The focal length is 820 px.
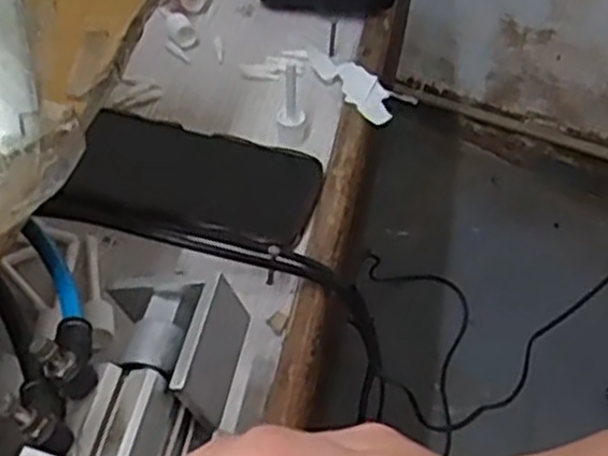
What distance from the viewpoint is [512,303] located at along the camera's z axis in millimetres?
1413

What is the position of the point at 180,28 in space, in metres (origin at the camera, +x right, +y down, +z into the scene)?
(-0.094, -0.152, 0.631)

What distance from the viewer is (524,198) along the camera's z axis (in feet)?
5.150

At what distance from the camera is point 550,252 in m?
1.449

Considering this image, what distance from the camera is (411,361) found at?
1.312m

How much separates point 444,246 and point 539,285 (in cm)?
21.0

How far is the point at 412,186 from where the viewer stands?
1.617 meters

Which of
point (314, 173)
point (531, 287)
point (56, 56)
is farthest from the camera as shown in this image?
point (531, 287)

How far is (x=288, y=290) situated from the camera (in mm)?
481

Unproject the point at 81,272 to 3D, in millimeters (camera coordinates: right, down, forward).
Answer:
(-130, 26, 482)

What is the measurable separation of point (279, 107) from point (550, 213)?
3.621ft

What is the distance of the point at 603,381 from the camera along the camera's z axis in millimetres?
1265

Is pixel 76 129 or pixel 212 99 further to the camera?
pixel 212 99

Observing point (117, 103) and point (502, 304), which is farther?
point (502, 304)

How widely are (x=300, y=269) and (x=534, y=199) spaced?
3.908 ft

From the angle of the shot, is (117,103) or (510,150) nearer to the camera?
(117,103)

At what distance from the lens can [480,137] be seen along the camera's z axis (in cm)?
169.7

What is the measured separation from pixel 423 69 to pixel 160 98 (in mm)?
1175

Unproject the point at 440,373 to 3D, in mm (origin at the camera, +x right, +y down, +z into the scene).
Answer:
(219, 234, 1310)

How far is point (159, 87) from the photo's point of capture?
598 mm

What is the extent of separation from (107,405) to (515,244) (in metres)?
1.176

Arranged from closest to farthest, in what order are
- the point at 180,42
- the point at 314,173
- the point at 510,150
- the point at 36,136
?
the point at 36,136 < the point at 314,173 < the point at 180,42 < the point at 510,150

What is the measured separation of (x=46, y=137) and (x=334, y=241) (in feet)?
0.668
